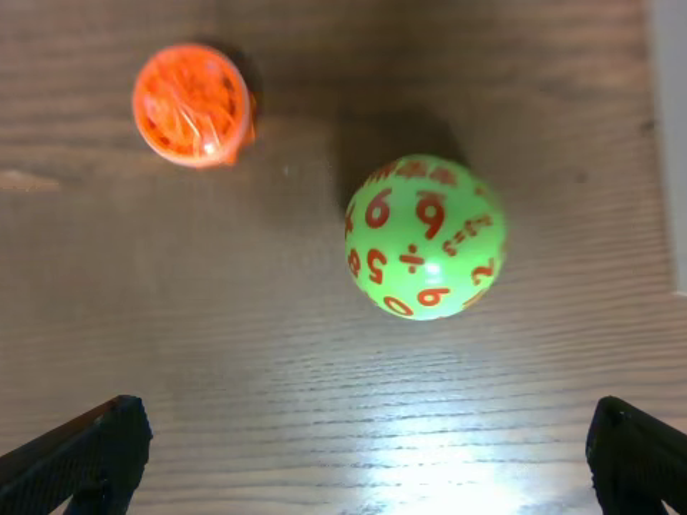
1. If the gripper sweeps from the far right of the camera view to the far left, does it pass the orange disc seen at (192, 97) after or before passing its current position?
after
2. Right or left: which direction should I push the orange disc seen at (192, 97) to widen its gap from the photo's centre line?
left
